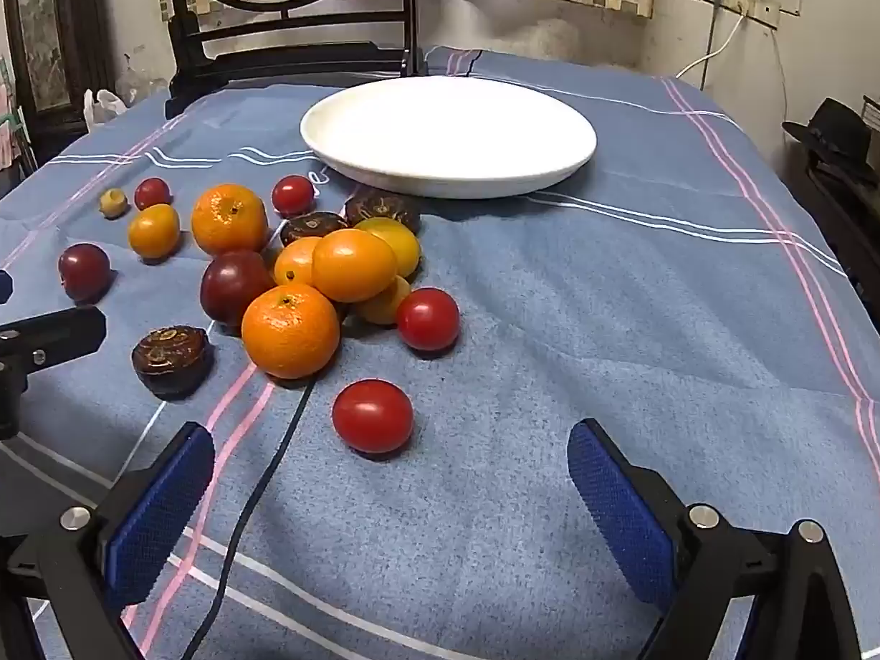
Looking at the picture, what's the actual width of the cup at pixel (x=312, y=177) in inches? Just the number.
Not found
